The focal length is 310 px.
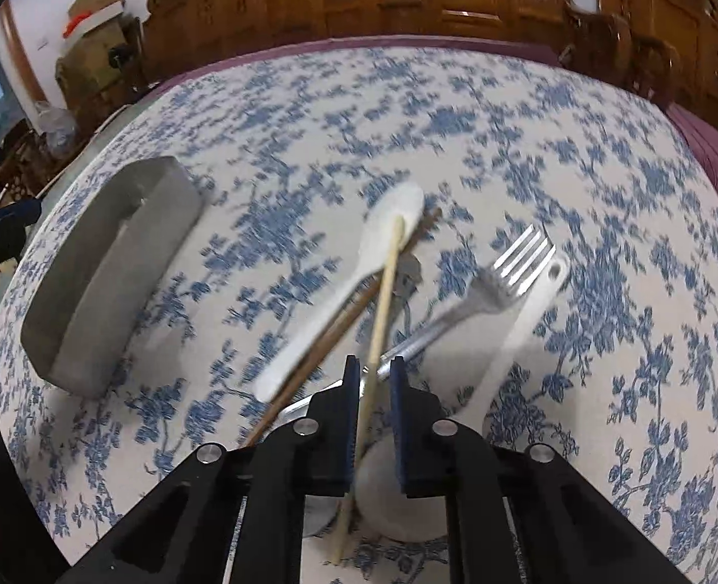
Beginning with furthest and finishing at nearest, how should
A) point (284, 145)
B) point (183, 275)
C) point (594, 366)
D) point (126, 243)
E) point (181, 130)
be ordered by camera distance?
1. point (181, 130)
2. point (284, 145)
3. point (183, 275)
4. point (126, 243)
5. point (594, 366)

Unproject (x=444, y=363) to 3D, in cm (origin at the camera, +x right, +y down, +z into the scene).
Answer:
(4.3, 3.6, 15.1)

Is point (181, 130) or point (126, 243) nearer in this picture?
point (126, 243)

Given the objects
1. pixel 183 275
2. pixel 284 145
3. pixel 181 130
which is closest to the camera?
pixel 183 275

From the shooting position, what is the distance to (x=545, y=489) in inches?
1.98

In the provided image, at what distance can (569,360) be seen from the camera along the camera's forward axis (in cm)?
13.7

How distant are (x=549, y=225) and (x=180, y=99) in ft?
2.272

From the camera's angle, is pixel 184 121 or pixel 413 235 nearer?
pixel 413 235

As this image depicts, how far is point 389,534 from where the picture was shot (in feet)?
0.342

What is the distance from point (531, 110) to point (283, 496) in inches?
15.03

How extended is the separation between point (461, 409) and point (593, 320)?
0.318 ft

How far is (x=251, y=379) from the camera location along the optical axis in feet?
0.532

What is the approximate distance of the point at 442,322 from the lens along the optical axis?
0.160 meters

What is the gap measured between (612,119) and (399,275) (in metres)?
0.369

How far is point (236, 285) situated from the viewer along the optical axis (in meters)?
0.197

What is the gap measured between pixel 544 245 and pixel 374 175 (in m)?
0.135

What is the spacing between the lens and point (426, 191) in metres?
0.214

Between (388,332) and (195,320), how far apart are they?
12.8cm

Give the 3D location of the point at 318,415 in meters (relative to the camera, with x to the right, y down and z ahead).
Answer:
(-0.012, 0.036, 0.086)

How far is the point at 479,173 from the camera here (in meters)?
0.217

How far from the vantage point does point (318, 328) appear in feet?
0.545

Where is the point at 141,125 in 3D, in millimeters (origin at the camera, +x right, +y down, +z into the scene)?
(-462, -343, 468)

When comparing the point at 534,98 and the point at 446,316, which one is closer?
the point at 446,316
